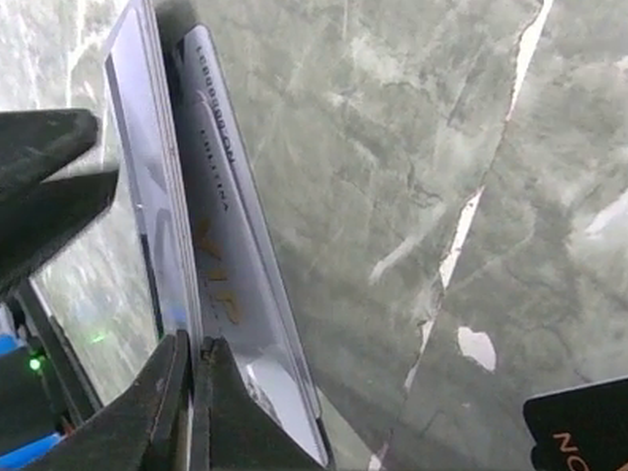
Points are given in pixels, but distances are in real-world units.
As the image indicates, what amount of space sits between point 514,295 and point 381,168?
2.7 centimetres

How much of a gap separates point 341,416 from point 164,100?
0.075 meters

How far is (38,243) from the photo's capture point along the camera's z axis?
154mm

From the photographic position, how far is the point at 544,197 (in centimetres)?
8.2

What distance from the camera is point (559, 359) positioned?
3.47 inches

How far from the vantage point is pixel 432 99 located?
3.63 inches

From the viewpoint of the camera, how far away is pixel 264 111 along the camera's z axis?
5.04 inches

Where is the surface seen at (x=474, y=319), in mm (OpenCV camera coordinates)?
(22, 12, 98)

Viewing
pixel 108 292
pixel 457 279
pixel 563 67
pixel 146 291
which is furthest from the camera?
pixel 108 292

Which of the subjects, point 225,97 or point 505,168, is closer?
point 505,168

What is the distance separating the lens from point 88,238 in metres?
0.276

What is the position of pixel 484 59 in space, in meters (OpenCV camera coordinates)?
(0.019, -0.020, 0.083)

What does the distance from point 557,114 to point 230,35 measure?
0.071 m

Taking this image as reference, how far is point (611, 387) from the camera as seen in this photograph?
77 mm

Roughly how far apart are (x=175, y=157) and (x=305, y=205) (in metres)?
0.036

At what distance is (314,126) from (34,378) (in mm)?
361

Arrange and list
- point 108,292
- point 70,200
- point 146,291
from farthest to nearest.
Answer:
point 108,292 → point 146,291 → point 70,200

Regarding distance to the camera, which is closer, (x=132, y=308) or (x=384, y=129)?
(x=384, y=129)

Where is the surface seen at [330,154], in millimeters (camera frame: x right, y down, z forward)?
(2, -13, 115)

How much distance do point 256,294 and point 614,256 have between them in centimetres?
8.6

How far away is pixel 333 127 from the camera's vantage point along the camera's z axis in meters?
0.112

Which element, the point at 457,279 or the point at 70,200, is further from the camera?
the point at 70,200

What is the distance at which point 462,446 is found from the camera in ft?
0.359
